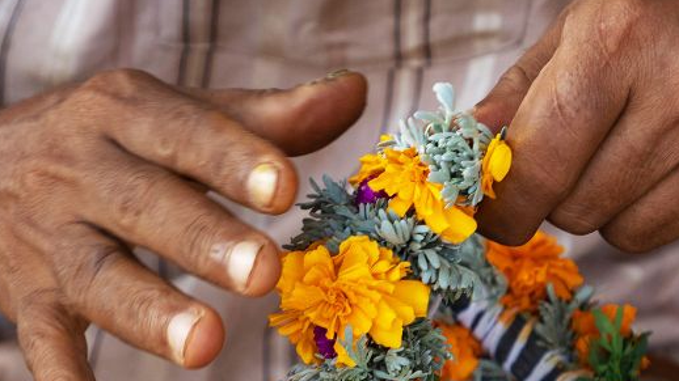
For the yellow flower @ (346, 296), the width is 4.8 centimetres.
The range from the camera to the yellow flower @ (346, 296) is 52.1 centimetres.
